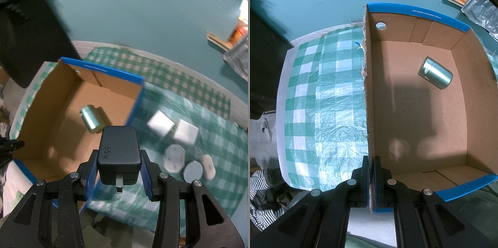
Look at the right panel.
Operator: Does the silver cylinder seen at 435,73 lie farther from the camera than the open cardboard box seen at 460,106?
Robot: No.
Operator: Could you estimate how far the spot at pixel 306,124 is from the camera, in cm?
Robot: 21.4 centimeters from the camera.
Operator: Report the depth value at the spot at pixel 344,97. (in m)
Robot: Maybe 0.215 meters.
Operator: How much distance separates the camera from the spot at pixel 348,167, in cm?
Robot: Roughly 20.7 centimeters.
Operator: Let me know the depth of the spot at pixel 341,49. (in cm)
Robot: That's 22.2 centimeters.
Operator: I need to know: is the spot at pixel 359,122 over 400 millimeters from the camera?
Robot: No.
